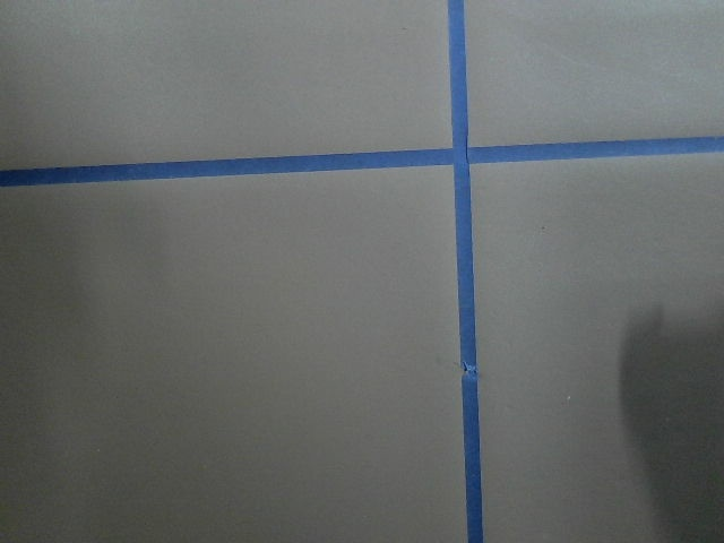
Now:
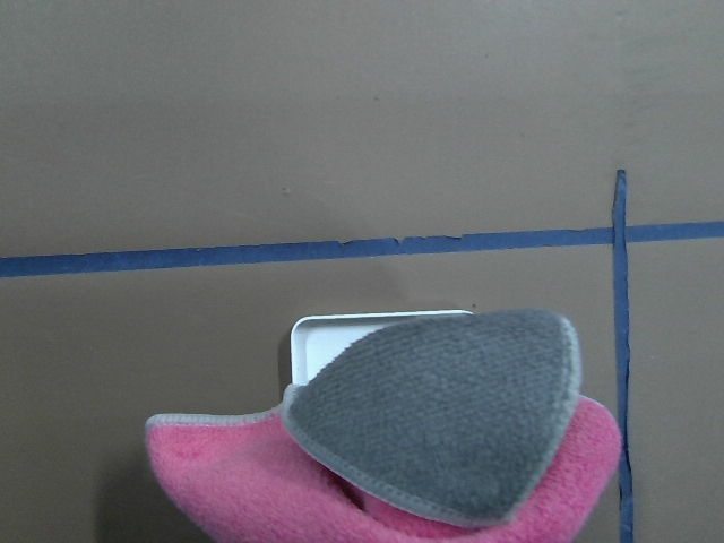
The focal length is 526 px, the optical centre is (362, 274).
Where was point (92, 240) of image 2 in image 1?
[632, 129]
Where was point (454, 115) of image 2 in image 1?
out of view
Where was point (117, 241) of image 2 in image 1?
[652, 130]
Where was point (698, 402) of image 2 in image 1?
out of view
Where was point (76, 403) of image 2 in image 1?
[611, 265]
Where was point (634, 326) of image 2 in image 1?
out of view
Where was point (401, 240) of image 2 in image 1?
out of view
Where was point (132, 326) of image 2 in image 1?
[659, 202]
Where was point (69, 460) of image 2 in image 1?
[602, 313]
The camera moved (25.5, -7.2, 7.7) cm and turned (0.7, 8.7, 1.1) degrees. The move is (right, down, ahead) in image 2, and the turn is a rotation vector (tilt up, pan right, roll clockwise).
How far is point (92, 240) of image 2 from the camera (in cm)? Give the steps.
In image 1: (632, 129)
Lens distortion: small
Corrected for the turn = (632, 129) rotated by (-0.7, -8.7, -1.1) degrees = (535, 141)
Shift in x = 535 - 92 = 443 px
Pixels from centre = 535 - 362 = 173 px
Depth = (focal length · move right - pixels from centre · move ahead) / shift = (526 · 25.5 - 173 · 7.7) / 443 = (13413 - 1332.1) / 443 = 12080.9 / 443 = 27.3 cm
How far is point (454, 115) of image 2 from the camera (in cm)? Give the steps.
In image 1: out of view, so can't triangulate
Depth ≈ 29.7 cm
